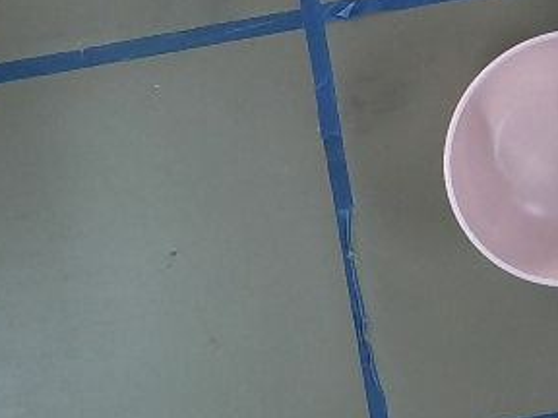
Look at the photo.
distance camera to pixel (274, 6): 44.7 centimeters
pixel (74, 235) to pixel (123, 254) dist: 2.7 centimeters
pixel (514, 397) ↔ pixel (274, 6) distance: 24.5 centimeters
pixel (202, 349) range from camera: 48.8 centimeters
